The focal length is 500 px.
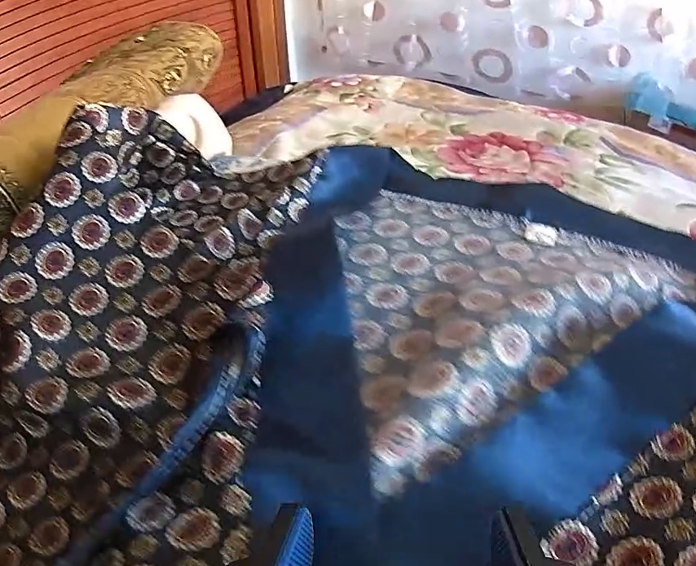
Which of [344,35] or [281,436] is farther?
[344,35]

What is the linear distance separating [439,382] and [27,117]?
285mm

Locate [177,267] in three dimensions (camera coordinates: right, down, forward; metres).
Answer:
(-0.075, -0.009, 0.217)

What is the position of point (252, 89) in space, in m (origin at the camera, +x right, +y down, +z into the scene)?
(-0.250, -0.506, 1.231)

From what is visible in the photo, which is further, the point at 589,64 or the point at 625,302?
the point at 589,64

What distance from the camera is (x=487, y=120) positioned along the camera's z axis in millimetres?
1095

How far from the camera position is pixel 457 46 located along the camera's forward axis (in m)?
1.787

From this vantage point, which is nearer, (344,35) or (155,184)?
(155,184)

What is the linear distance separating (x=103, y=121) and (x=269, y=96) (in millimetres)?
1109

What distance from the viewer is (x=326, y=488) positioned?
5.33 inches

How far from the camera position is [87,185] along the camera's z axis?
21.9 centimetres

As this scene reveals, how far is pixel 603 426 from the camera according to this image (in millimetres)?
143

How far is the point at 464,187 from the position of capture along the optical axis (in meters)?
0.272

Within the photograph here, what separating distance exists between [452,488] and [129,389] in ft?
0.379

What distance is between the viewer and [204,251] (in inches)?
8.83

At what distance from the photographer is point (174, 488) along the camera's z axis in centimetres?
14.0

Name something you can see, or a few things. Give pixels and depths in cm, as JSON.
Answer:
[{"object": "floral bedspread", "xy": [528, 152], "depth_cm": 96.7}, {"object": "plain blue collar", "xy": [487, 455], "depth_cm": 14.1}]

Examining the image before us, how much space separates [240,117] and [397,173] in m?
0.978
